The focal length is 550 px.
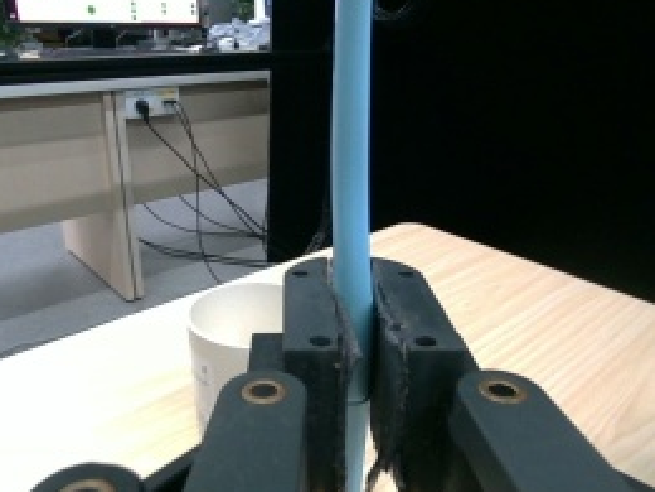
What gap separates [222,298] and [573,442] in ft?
0.91

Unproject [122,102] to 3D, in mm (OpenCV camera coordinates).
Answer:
(-578, -404, 1528)

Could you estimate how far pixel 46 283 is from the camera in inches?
74.83

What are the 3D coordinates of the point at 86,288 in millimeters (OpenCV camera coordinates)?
(-841, 150, 1872)

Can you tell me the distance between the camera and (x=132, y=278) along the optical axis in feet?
5.76

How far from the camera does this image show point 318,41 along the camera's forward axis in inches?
54.71

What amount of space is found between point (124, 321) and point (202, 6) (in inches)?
69.54

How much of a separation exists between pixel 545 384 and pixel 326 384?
37.3cm

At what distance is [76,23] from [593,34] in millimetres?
1482

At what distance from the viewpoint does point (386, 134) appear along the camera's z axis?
1.46 m

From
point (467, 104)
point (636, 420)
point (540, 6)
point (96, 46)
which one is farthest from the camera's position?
point (96, 46)

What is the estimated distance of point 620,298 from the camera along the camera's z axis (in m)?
0.53

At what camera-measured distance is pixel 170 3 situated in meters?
1.87

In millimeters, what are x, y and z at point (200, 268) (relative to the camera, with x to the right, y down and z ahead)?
(-469, 84, 1998)

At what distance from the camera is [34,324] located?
1660 mm

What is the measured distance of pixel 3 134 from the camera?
1.37 metres

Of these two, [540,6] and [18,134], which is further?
[18,134]

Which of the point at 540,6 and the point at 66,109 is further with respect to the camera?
the point at 66,109

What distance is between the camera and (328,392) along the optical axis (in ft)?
0.26

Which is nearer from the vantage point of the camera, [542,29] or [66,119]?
[542,29]

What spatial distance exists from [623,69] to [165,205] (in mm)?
1777

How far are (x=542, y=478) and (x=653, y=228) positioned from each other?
1197 mm

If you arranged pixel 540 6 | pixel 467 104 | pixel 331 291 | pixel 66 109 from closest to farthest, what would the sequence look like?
pixel 331 291, pixel 540 6, pixel 467 104, pixel 66 109
